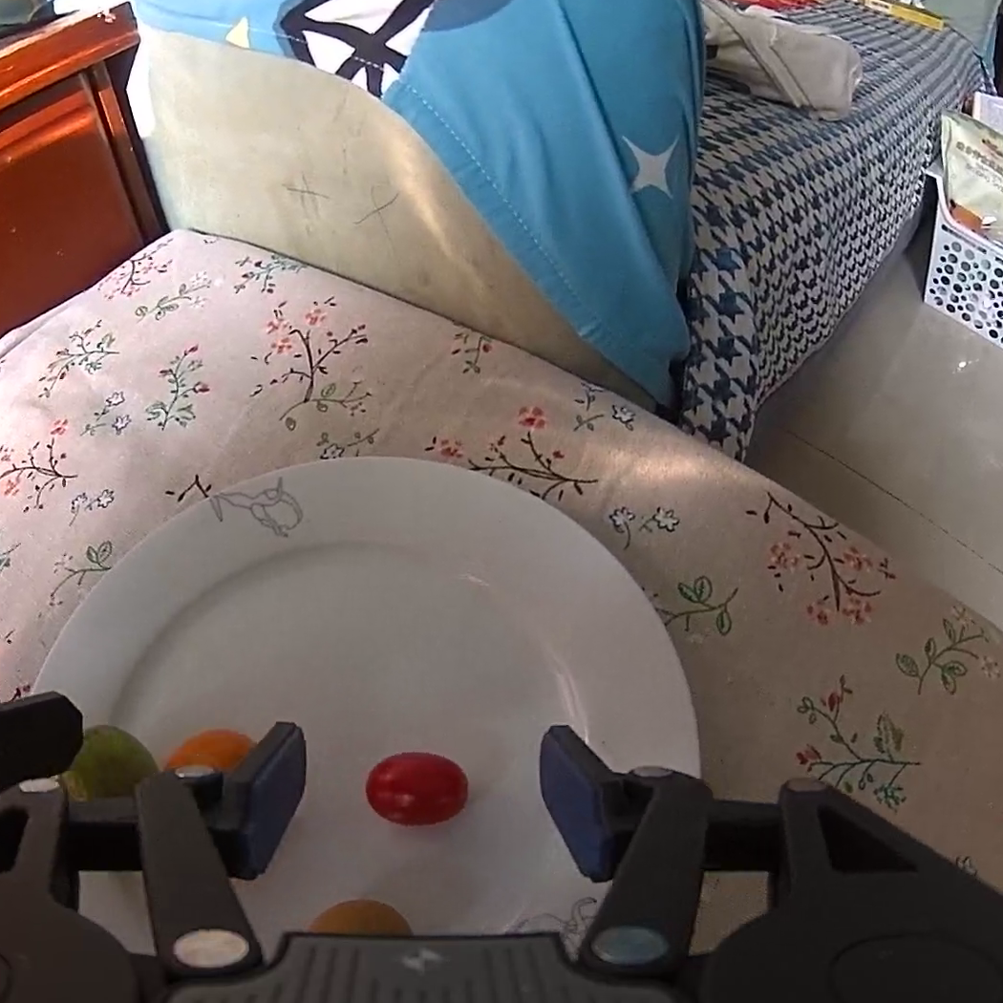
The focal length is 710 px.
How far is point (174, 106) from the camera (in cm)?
31.2
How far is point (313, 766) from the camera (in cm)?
19.6
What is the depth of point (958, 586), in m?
0.59
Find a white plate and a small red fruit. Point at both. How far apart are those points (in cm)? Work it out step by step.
White plate: at (389, 605), depth ≈ 22.0 cm
Small red fruit: at (416, 790), depth ≈ 17.1 cm
Gap in the image plane ≈ 4.5 cm
Depth gap = 22.0 - 17.1 = 4.9 cm
Distance = sqrt(gap in the image plane^2 + depth gap^2) = sqrt(4.5^2 + 4.9^2) = 6.7 cm
